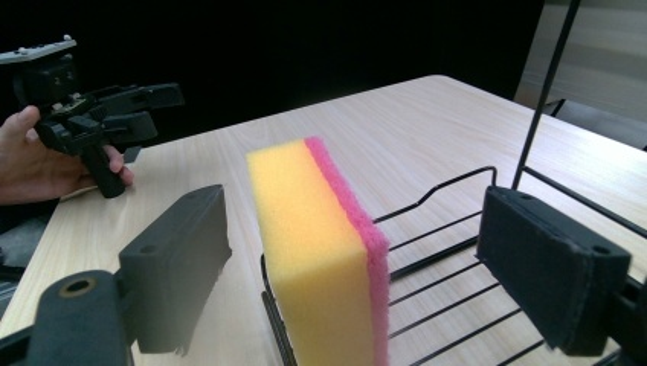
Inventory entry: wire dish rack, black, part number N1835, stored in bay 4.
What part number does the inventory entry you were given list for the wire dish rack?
The part number listed is N1835.
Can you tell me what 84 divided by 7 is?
12
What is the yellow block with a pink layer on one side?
A sponge
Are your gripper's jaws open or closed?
Open
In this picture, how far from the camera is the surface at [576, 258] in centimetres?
6.5 centimetres
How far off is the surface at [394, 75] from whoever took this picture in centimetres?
93.2 centimetres
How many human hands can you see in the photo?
There is one human hand in view.
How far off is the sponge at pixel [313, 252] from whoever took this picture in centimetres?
8.1 centimetres
